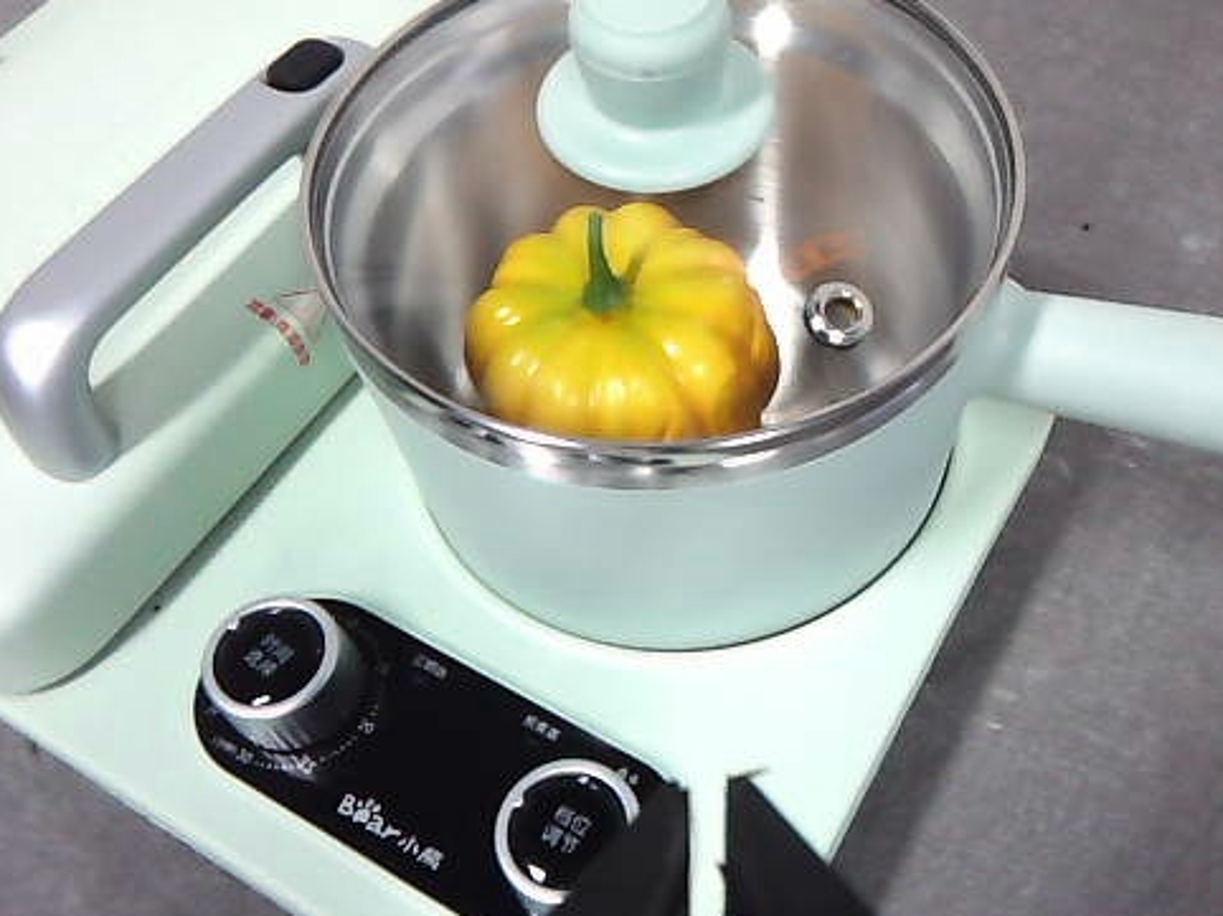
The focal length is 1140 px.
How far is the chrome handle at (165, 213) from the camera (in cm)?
29.0
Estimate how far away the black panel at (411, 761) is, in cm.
26.9
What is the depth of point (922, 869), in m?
0.32
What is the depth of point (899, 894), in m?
0.31
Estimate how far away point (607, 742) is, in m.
0.28
